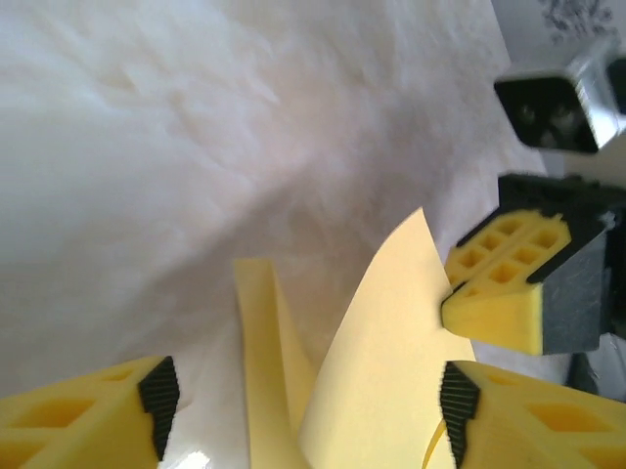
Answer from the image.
[request] How far back from the lens is point [146, 247]?
[reply] 12.9 cm
[request] Which one is less deep in the scene, point [76, 277] or point [404, 28]?
[reply] point [76, 277]
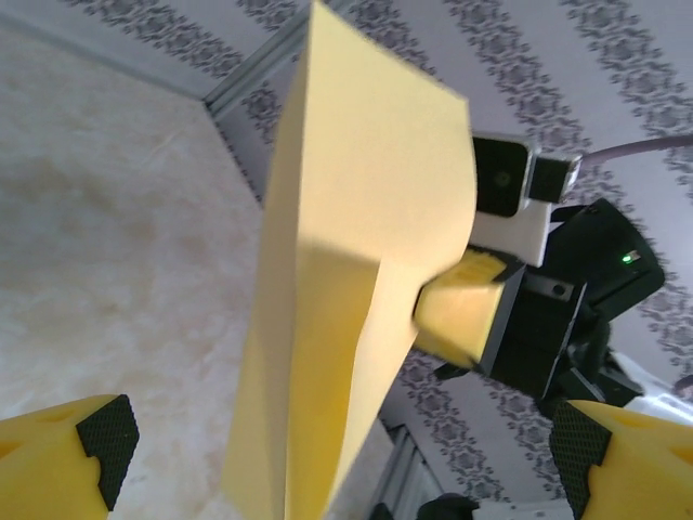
[request] How far back from the lens is point [361, 80]?
[reply] 15.7 cm
[request] Which one is less deep in the scene, point [115, 386] or point [446, 74]?
[reply] point [115, 386]
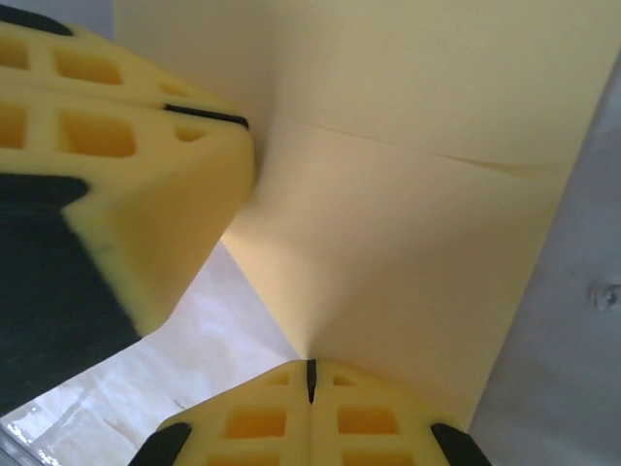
[request] How far back from the lens is point [131, 108]?
[reply] 6.2 cm
[request] Which one is less deep in the scene, point [98, 417] or point [78, 143]?
[reply] point [78, 143]
